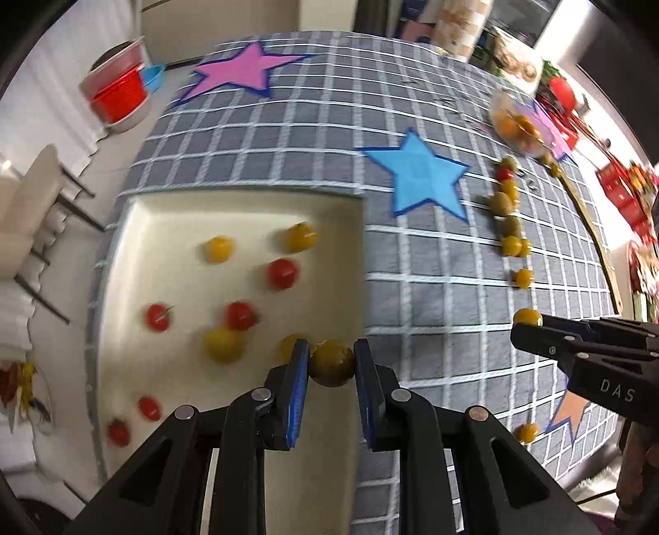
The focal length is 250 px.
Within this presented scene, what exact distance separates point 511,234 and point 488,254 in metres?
0.038

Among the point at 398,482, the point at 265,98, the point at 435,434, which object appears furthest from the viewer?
the point at 265,98

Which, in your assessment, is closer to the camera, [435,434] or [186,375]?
[435,434]

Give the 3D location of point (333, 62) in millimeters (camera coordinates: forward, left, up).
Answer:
(287, -3, 338)

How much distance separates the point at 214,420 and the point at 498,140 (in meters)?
0.427

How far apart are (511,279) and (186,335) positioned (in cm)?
29.7

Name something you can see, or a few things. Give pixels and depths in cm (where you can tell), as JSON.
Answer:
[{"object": "checked grey tablecloth", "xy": [412, 305], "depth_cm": 19.3}, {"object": "red container", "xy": [120, 99]}, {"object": "olive-yellow fruit", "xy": [332, 363], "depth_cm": 10.3}, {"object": "cream tray", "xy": [124, 231], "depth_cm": 16.1}, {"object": "blue star", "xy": [420, 175], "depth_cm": 23.0}, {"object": "pale chair", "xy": [29, 206]}]

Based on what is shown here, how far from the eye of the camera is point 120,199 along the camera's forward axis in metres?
0.198

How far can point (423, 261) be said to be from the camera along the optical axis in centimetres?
20.4

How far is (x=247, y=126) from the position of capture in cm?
23.3

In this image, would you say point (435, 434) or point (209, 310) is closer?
point (435, 434)

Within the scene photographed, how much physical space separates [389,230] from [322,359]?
140 mm

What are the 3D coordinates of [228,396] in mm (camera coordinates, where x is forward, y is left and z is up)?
(160, 75, -84)

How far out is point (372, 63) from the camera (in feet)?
0.969

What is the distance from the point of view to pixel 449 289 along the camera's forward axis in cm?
20.0

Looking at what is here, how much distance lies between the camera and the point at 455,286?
0.658 feet

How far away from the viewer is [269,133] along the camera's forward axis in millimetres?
232

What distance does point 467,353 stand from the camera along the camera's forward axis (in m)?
0.186
